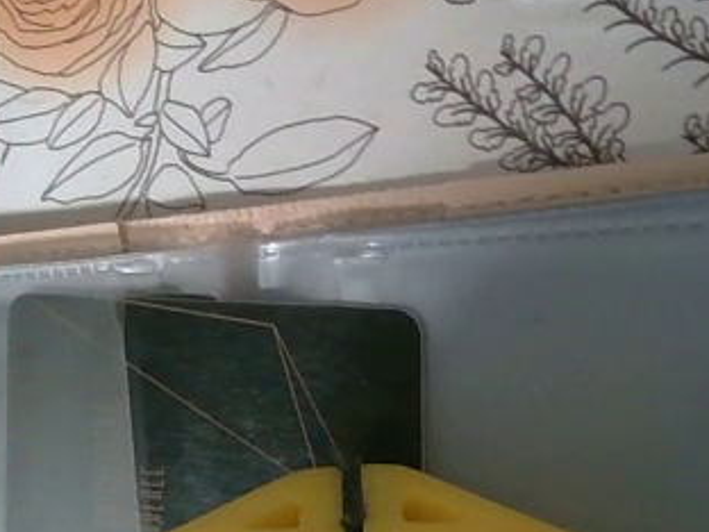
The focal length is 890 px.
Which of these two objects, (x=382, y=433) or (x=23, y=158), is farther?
(x=23, y=158)

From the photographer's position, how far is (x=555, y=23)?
3.79 inches

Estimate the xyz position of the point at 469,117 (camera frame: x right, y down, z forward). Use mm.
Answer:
(13, -17, 101)

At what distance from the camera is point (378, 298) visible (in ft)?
0.34

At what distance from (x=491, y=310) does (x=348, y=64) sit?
0.03m

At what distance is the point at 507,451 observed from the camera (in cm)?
9.8

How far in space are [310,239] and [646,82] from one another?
4.2 cm

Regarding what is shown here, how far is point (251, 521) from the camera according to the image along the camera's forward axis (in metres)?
0.08

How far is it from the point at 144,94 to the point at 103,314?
2.9 centimetres

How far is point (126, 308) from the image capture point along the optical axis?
11.4cm

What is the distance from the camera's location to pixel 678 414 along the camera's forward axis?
3.63 inches

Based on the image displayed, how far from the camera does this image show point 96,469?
116 millimetres

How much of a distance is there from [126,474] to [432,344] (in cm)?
4.3

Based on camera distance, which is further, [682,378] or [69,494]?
[69,494]

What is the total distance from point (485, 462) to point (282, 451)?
0.076ft

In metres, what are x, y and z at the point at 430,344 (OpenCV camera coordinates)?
(0.008, 0.009, 0.101)

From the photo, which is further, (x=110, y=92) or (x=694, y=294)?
(x=110, y=92)

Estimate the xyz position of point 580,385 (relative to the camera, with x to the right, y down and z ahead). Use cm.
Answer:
(2.4, 1.2, 9.5)

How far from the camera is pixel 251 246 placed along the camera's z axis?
110 millimetres

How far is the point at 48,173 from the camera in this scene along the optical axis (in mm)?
123

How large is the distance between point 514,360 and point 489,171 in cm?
2.1
